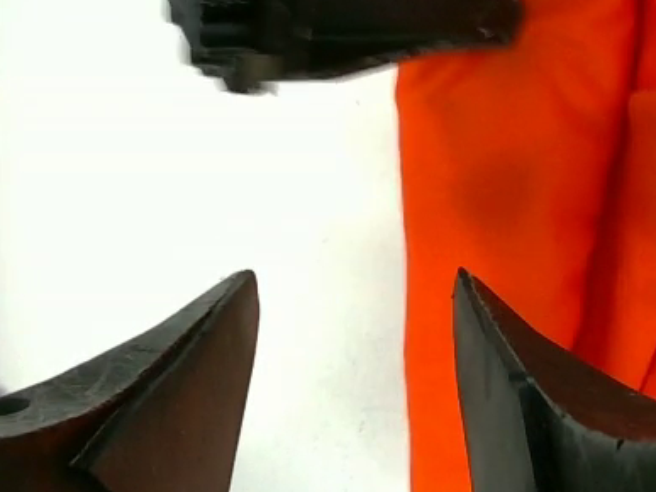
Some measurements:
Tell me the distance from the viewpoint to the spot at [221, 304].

125 millimeters.

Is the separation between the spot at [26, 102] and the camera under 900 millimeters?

Yes.

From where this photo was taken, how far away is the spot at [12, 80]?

545 millimeters.

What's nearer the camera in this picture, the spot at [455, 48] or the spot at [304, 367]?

The spot at [455, 48].

